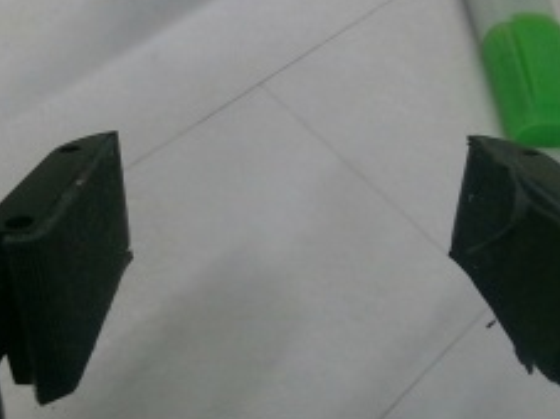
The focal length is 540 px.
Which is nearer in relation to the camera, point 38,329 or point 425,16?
point 38,329

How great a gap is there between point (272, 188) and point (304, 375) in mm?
52

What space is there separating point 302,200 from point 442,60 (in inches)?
2.87

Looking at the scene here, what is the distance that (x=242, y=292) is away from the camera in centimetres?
13.5

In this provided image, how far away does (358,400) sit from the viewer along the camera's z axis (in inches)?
4.89

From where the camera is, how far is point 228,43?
0.176 meters

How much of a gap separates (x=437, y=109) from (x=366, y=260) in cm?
5.8

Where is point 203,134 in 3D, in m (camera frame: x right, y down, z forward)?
(-0.023, -0.022, 0.158)

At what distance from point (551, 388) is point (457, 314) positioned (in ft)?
0.088

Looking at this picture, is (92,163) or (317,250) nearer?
(92,163)

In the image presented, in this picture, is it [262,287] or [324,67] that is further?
[324,67]

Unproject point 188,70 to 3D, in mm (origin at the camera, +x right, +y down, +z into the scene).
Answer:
(-29, -44, 170)

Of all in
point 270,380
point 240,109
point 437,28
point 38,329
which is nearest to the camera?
point 38,329

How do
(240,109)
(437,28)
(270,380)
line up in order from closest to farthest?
(270,380)
(240,109)
(437,28)

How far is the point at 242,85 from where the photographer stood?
168 millimetres

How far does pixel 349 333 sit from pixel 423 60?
0.097 m

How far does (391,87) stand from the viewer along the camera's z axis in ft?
0.566

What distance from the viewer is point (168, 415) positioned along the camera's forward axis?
0.392 feet

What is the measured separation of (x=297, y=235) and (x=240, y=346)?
1.33 inches

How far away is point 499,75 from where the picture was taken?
169mm

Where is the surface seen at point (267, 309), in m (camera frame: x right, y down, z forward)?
(-0.003, 0.025, 0.133)

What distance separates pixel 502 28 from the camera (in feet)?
0.563

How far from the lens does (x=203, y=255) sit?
139mm
